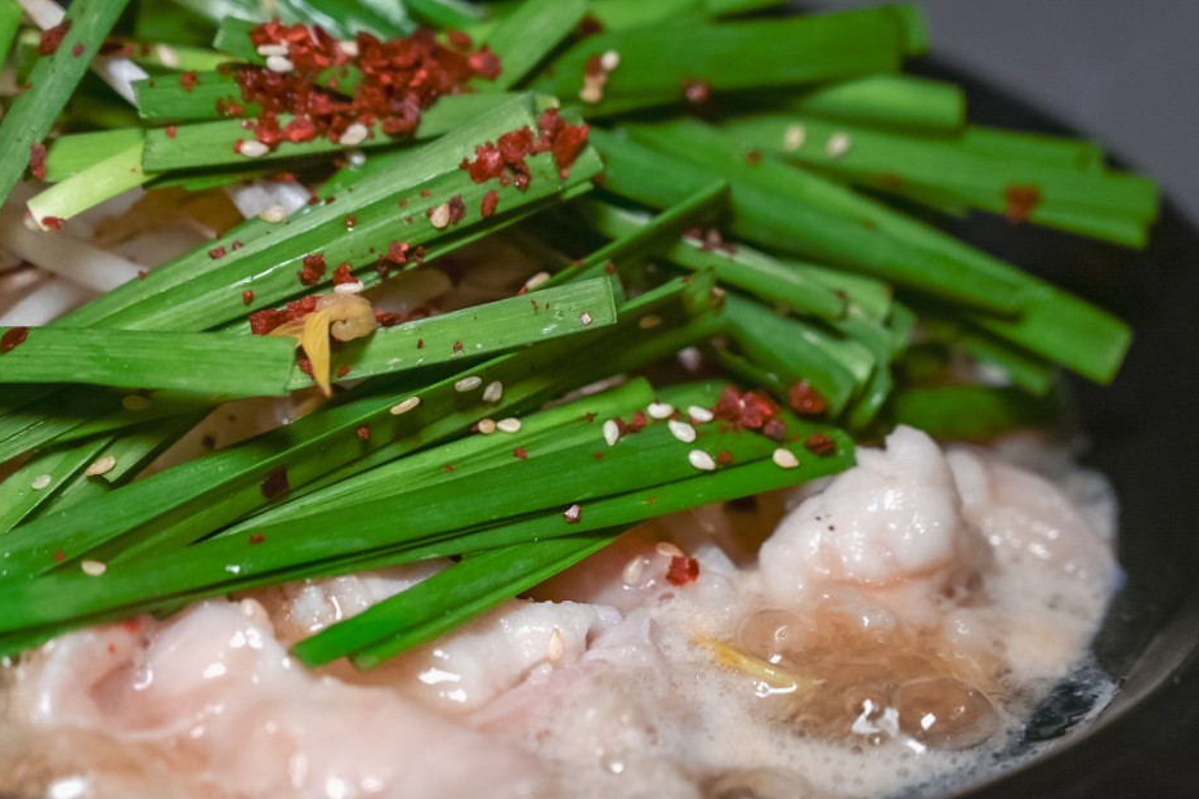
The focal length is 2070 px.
> I want to know how far the white meat chunk near 256,745 is from the camera. (Unit: cm)
Maybe 25.1 centimeters.
